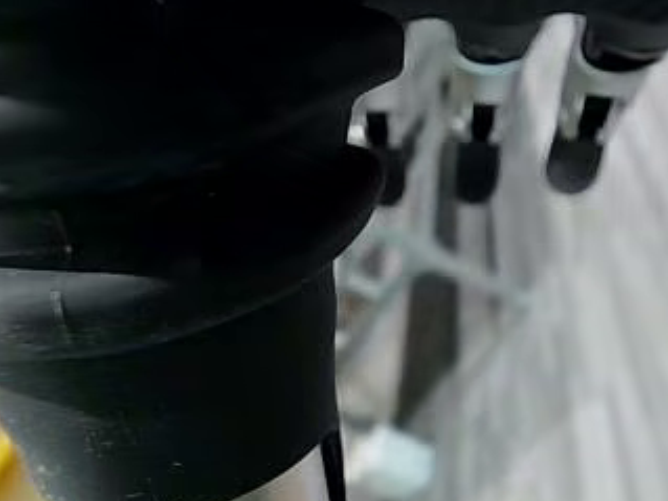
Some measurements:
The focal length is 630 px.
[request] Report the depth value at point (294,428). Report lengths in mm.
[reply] 80 millimetres.
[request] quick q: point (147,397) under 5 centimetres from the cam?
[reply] No.
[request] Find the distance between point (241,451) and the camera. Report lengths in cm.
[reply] 7.7 centimetres.
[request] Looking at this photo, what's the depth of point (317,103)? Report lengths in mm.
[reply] 65 millimetres.
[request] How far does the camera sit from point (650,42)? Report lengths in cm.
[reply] 10.3 centimetres.
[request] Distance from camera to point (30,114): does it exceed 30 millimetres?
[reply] Yes.
